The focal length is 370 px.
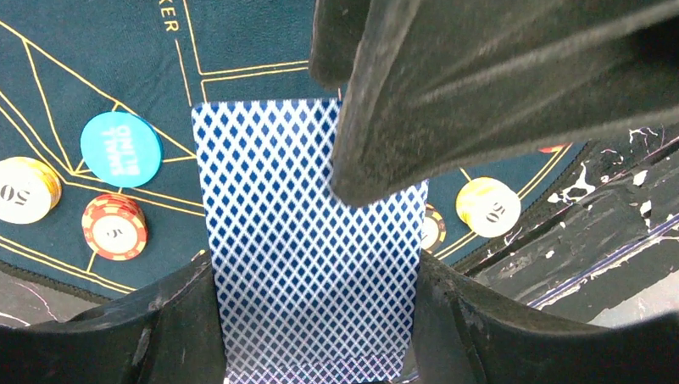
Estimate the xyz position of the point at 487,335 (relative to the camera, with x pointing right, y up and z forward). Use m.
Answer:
(0.027, -0.026, 0.066)

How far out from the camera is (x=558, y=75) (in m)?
0.071

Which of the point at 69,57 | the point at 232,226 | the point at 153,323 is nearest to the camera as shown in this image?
the point at 153,323

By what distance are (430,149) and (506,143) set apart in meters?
0.016

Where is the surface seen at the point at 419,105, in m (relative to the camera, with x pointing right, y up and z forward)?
(0.016, 0.017, 0.075)

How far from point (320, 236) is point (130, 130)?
0.184 meters

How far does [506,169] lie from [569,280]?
141 millimetres

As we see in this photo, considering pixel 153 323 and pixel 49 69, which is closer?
pixel 153 323

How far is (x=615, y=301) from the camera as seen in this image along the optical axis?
0.355 metres

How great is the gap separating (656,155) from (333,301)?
0.332m

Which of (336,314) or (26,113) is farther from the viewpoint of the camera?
(26,113)

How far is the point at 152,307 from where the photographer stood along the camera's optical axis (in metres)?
0.078

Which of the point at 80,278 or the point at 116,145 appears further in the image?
the point at 80,278

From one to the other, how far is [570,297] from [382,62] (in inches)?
14.52

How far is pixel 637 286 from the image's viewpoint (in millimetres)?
351

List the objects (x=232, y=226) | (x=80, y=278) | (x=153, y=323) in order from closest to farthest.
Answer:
(x=153, y=323) < (x=232, y=226) < (x=80, y=278)

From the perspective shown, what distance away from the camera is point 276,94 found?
240 millimetres

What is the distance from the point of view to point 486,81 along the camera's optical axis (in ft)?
0.232

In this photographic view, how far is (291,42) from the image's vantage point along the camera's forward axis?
23.1cm

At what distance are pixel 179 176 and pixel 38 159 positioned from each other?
0.089 metres

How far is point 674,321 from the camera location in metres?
0.035

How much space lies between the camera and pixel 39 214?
0.746ft

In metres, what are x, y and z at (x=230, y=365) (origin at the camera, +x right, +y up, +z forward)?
(-0.035, -0.056, 0.115)
